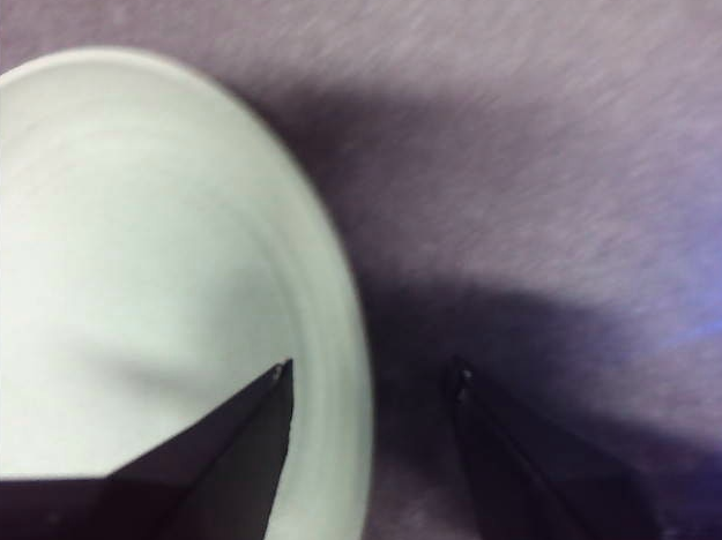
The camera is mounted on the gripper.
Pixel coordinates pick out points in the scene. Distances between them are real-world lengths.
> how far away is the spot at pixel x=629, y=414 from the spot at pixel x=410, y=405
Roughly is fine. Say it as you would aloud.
five centimetres
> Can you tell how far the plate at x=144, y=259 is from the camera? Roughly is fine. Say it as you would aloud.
seventeen centimetres
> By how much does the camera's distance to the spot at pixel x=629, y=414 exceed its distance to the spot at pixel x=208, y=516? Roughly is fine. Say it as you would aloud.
four centimetres
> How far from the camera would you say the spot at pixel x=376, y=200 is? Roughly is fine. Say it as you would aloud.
fifteen centimetres
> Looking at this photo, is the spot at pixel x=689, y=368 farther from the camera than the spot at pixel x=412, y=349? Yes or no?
no
